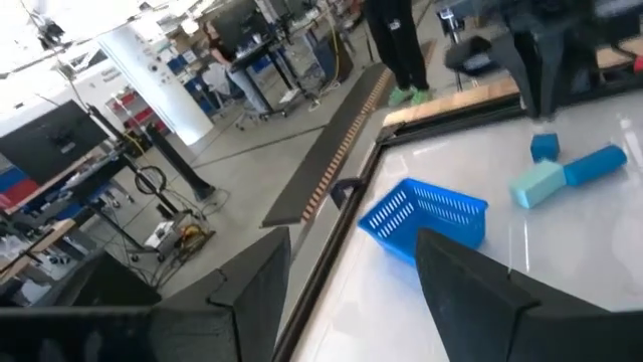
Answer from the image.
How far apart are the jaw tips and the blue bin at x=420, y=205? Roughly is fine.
Something like 43cm.

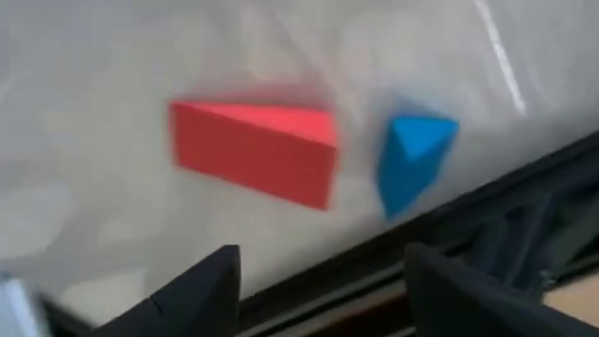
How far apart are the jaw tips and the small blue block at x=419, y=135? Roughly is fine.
Something like 7cm.

